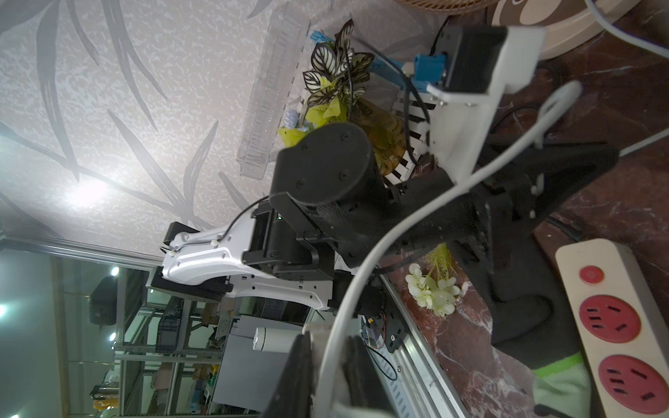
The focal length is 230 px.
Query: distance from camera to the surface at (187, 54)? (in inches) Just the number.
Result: 21.9
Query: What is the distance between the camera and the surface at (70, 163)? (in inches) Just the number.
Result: 23.6
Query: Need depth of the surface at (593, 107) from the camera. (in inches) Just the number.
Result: 10.7
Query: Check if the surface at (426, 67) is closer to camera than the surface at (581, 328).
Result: Yes
